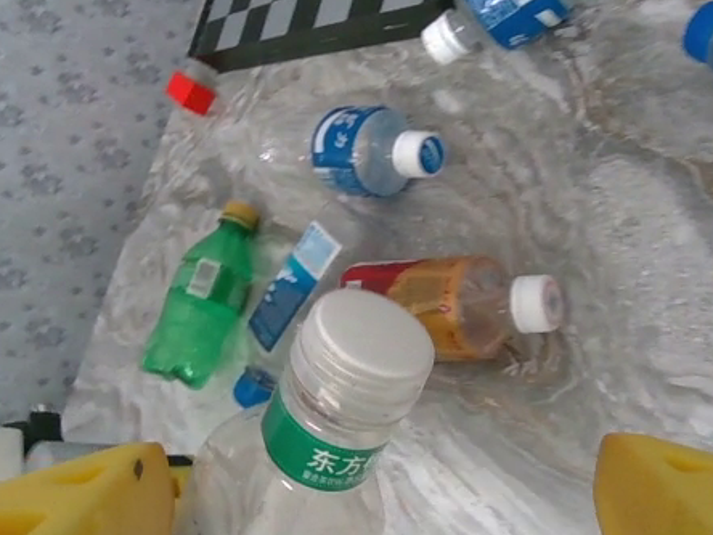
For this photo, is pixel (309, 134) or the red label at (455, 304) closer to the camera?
The red label at (455, 304)
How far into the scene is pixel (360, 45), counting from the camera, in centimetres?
53.0 centimeters
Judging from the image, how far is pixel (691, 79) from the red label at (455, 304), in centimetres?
17.8 centimeters
